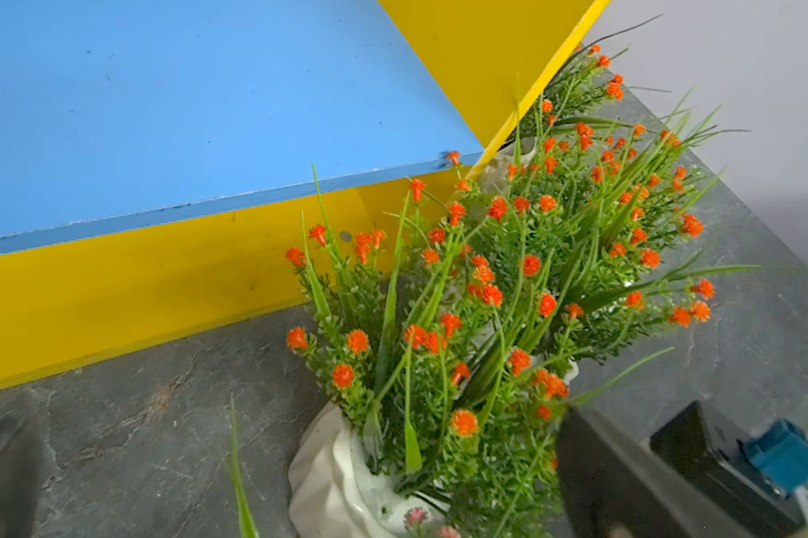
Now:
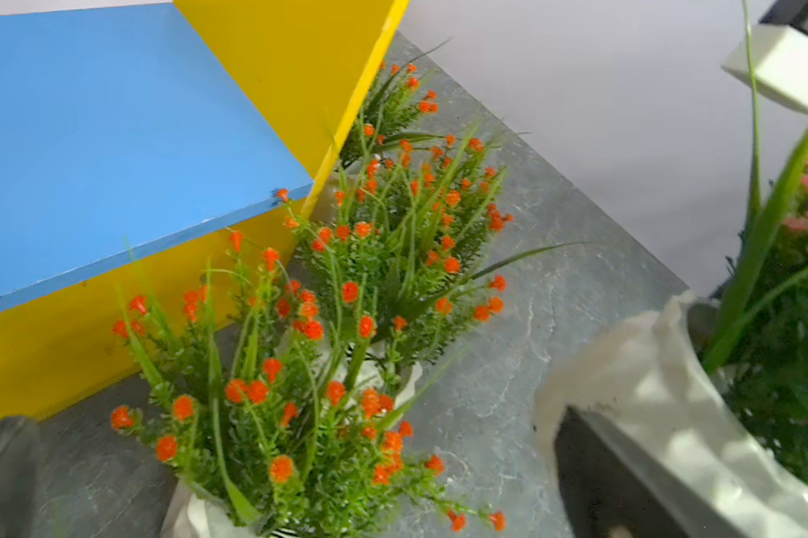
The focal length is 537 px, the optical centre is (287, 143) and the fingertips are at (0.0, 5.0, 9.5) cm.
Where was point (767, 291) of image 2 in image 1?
out of view
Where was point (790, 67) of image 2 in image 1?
out of view
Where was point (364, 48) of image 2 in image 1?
[576, 9]
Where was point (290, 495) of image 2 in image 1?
[463, 454]
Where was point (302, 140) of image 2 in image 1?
[479, 106]
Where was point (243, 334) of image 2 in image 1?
[427, 283]
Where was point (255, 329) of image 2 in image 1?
[437, 281]
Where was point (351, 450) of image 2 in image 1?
[525, 427]
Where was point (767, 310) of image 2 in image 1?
out of view
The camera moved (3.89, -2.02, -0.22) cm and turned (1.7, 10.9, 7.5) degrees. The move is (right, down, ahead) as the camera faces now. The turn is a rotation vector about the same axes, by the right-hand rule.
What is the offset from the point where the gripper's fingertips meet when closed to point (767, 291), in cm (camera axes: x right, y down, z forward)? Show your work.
Same point in image 1: out of view, so can't triangulate
Estimated depth: about 20.4 cm
Right of the camera: about 18.3 cm
Down from the camera: about 5.3 cm
From the fingertips = (right, down, depth) - fingertips = (18.3, 5.3, 20.4) - (0.0, 5.0, 9.5) = (18.3, 0.3, 10.9) cm
Between the fingers? no
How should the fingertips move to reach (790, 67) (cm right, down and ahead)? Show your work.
Same point in image 1: out of view, so can't triangulate
Estimated depth: about 18.9 cm
Right of the camera: about 17.7 cm
Down from the camera: about -2.5 cm
From the fingertips = (right, down, depth) - fingertips = (17.7, -2.5, 18.9) - (0.0, 5.0, 9.5) = (17.7, -7.5, 9.4) cm
Between the fingers? no
